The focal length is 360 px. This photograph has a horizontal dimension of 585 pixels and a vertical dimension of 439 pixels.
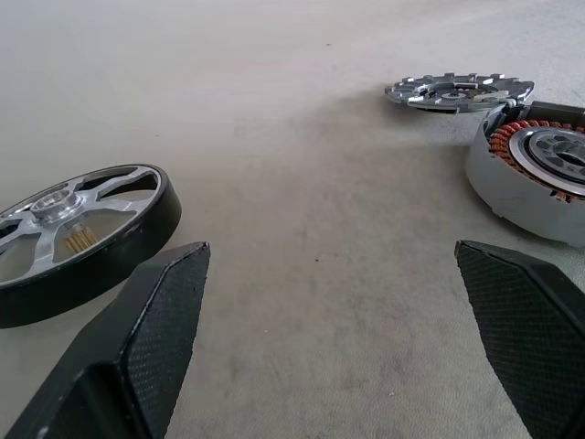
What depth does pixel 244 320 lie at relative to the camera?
0.433 feet

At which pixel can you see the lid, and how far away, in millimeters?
(461, 91), 241 millimeters

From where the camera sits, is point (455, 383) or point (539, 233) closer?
point (455, 383)

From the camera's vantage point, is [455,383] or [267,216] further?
[267,216]

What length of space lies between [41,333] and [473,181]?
7.93 inches

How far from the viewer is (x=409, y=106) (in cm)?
25.0

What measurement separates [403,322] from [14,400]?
5.22 inches

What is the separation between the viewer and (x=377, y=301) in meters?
0.14

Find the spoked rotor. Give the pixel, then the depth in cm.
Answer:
[78,238], 13.5 cm

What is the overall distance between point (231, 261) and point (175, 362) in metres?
0.08

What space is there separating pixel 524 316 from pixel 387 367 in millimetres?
60

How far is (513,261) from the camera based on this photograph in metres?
0.08

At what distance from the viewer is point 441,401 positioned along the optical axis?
115 mm

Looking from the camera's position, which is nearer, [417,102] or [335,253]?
[335,253]

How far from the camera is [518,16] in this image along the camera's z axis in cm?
37.8

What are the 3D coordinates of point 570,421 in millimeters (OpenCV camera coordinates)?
(48, 34, 61)

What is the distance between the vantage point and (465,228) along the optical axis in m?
0.17

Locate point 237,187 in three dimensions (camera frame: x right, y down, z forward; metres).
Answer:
(-0.028, -0.018, 0.185)

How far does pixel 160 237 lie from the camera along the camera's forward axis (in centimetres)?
13.4
